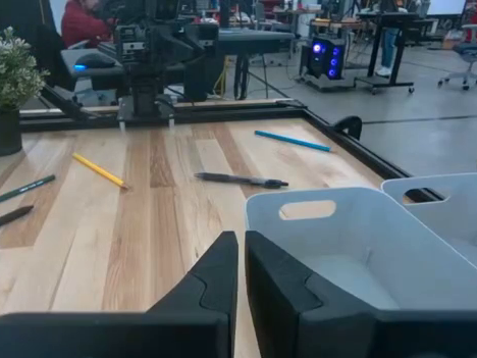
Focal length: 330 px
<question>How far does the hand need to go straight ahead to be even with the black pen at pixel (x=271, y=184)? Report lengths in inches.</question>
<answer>14.3 inches</answer>
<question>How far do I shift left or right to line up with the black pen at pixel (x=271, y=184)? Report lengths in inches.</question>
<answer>Right 3.3 inches</answer>
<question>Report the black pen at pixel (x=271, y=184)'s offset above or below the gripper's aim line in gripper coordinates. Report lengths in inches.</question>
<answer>Down 4.5 inches</answer>
